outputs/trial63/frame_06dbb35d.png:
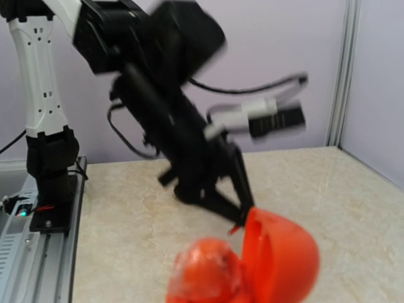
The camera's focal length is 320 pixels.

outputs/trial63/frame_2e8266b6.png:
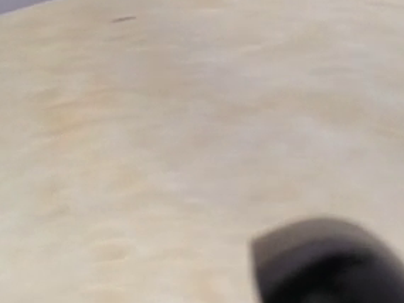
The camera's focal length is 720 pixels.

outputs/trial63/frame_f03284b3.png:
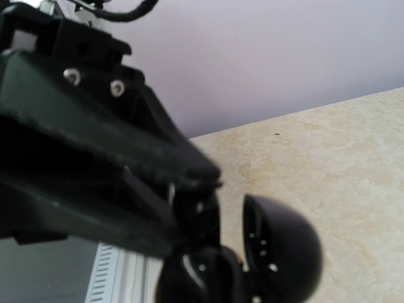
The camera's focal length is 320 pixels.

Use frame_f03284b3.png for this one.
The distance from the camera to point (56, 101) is 91 mm.
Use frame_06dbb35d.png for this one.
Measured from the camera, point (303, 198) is 641 mm away.
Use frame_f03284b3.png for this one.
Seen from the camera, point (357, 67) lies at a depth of 773 mm.
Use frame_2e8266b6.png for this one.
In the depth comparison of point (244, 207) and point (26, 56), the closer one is point (244, 207).
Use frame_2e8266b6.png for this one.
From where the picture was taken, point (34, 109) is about 593 mm away.
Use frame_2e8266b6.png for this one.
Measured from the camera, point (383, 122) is 523 mm away.
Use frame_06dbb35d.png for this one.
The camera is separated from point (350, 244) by 504 mm.
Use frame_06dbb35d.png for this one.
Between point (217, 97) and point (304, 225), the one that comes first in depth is point (304, 225).
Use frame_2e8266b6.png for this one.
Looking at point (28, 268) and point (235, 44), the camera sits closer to point (28, 268).
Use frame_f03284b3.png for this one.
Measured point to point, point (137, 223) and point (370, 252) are 369 mm apart.
